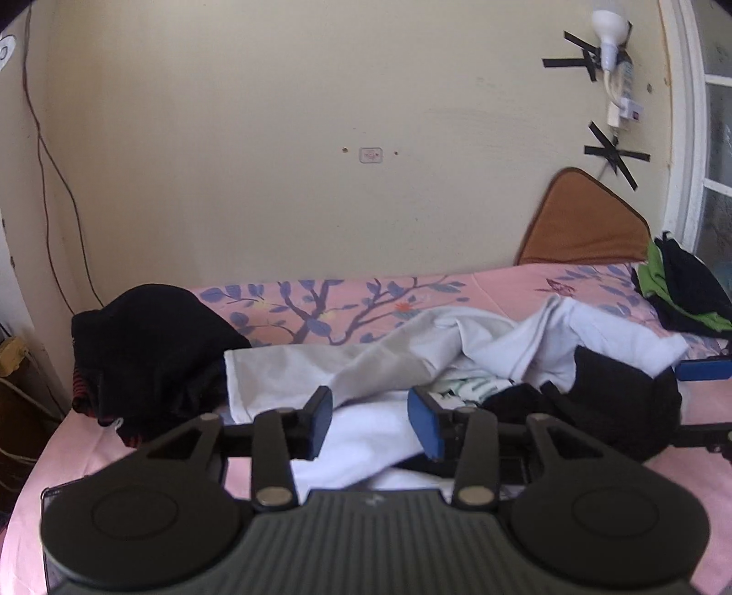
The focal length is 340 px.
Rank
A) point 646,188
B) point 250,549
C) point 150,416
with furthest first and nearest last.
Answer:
point 646,188 > point 150,416 > point 250,549

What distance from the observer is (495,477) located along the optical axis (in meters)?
0.065

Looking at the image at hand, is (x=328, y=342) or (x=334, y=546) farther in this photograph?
(x=328, y=342)

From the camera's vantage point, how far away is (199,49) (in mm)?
336

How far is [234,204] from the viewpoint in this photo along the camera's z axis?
471mm

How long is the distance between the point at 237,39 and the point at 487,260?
1.802ft

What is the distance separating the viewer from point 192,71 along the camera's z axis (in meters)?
0.352

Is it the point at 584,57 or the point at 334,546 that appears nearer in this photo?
the point at 334,546

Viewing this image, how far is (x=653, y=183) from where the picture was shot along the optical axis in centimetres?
54.3

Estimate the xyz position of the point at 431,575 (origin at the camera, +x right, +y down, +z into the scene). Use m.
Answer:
(0.009, 0.039, 0.040)

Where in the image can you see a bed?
(503, 283)

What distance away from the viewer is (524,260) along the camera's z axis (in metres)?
0.577

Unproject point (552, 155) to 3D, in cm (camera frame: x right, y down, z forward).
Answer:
(31.7, -28.1, 50.1)

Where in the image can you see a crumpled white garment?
(367, 370)

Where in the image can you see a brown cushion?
[586,224]

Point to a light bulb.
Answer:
(608, 24)

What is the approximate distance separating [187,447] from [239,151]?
0.470 m

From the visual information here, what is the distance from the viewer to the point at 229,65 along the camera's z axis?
363 mm

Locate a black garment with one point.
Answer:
[626, 402]

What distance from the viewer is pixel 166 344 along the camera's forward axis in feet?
0.948

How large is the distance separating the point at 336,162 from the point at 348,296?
0.202 metres

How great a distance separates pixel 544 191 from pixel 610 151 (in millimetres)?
195
